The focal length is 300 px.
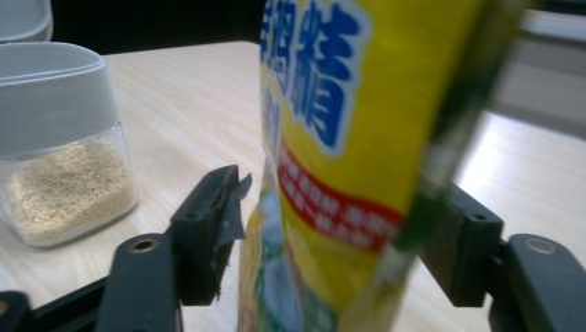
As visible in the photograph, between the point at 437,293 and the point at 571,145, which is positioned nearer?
the point at 437,293

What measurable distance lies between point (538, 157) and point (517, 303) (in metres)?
0.36

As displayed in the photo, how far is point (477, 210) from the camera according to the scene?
7.3 cm

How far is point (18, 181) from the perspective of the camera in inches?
6.61

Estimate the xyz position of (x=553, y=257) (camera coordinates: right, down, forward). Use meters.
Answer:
(0.053, 0.019, 0.060)

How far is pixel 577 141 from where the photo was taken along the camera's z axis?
38.5cm

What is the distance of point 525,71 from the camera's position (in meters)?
1.06

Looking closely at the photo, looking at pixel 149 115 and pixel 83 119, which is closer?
pixel 83 119

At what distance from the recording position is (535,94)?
1093 mm

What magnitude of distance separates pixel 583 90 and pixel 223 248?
57.31 inches

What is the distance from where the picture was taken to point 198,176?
0.26 m

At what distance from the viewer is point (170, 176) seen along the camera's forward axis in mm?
258

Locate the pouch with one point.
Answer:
[360,139]

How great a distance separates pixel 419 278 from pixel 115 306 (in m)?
0.18

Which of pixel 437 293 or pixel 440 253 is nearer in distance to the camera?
pixel 440 253

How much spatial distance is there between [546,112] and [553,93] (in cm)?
7.5

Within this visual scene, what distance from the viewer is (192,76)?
0.48m

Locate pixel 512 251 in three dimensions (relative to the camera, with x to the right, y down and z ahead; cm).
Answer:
(4.7, 1.8, 6.4)
